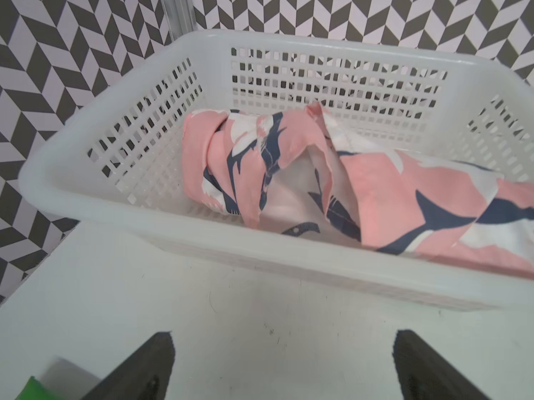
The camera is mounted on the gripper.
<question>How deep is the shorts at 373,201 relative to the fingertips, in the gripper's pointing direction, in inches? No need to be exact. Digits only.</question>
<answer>3</answer>
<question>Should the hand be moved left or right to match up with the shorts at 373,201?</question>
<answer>right</answer>
